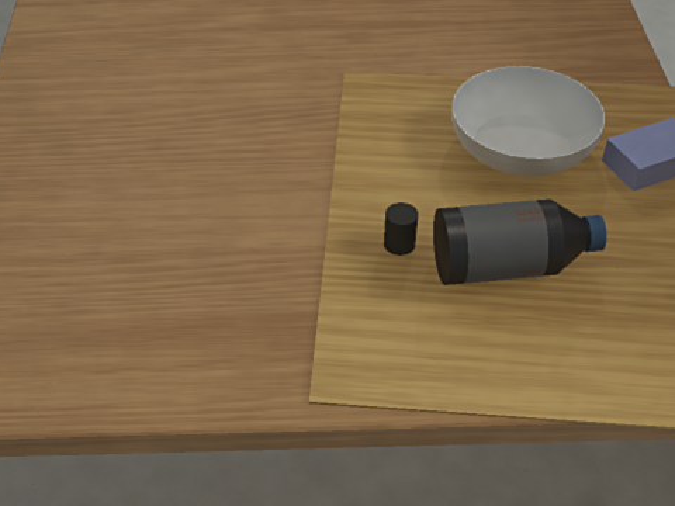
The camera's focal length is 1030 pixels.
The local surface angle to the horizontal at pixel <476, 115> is 40 deg.
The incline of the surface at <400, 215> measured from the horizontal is 1 deg.
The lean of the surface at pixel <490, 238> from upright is 52 deg.
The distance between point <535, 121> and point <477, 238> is 24.1 centimeters.
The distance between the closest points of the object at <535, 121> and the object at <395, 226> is 9.9 centimeters.
